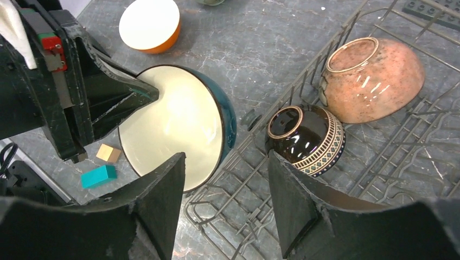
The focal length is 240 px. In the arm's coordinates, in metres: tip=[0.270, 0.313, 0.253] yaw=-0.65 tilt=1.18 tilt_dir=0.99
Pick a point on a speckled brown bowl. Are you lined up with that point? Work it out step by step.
Speckled brown bowl: pixel (374, 78)
Spot straight below the gripper: (251, 183)
Offset right in the image ≈ 0.156 m
Offset up in the image ≈ 0.111 m
Image right, in the arm's axes = (cos(yaw), sin(yaw)) = (cos(-0.65), sin(-0.65)) = (0.796, -0.605)
Image up, in the arm's axes = (-sin(yaw), cos(yaw)) = (0.605, 0.796)
Move = offset right · image right + offset up · image up = 0.156 · (0.796, -0.605) + 0.111 · (0.605, 0.796) = (0.191, -0.006) m
New position = tip + move = (0.270, 0.313) + (0.191, -0.006) = (0.461, 0.307) m
Distance to move = √(0.191² + (-0.006)²) = 0.191 m
Lined up (within 0.02 m)? 0.191 ≥ 0.02, so no
